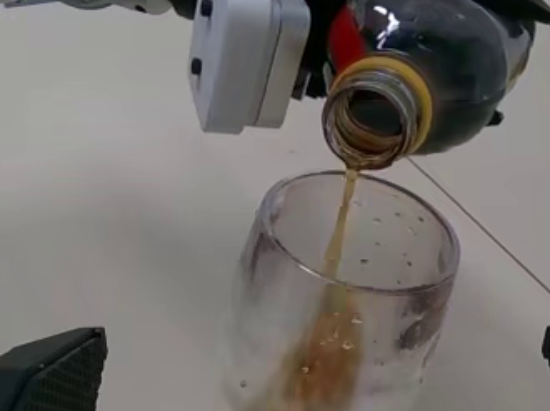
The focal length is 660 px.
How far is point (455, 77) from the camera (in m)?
0.180
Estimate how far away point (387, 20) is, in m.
0.180
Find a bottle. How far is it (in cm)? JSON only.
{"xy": [424, 62], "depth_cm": 17.7}
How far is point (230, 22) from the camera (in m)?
0.180
